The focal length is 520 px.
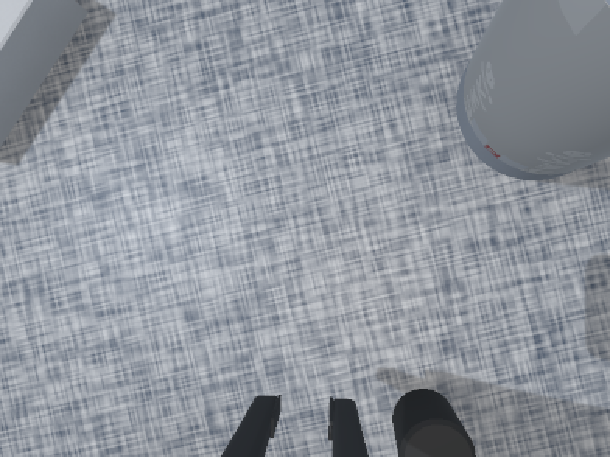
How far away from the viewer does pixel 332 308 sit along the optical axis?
0.653ft

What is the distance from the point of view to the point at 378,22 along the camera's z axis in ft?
0.667

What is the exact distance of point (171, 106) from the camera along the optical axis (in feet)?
0.691

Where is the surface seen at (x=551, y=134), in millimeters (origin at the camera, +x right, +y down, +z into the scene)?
(67, -25, 137)

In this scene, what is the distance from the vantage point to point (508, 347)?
0.625ft

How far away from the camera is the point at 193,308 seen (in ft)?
0.673

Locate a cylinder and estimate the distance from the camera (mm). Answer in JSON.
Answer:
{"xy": [431, 443], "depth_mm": 154}

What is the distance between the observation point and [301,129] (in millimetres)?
204

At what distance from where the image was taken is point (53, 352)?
210mm

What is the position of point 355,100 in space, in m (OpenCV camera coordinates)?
(0.020, -0.050, 0.203)

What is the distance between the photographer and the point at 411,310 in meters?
0.195
